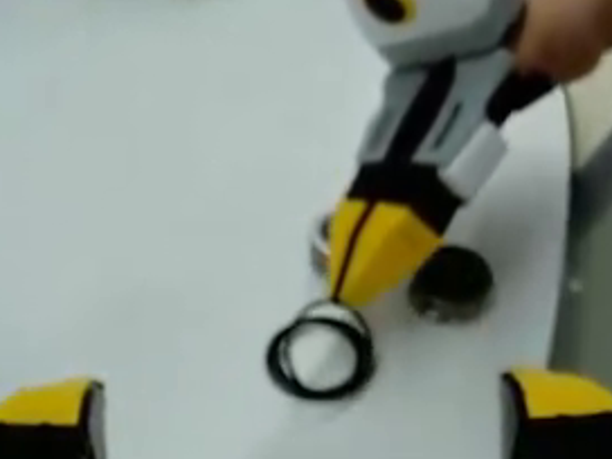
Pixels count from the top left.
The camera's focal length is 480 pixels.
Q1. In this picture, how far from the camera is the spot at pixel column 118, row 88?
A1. 434 millimeters

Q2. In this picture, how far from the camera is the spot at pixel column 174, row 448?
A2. 188 millimeters

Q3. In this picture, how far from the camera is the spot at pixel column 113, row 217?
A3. 295 millimeters

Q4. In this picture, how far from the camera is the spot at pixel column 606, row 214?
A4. 297 millimeters

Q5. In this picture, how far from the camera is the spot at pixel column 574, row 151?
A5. 355 millimeters

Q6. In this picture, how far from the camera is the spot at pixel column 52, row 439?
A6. 82 millimeters

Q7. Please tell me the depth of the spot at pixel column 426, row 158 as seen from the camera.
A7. 200 millimeters

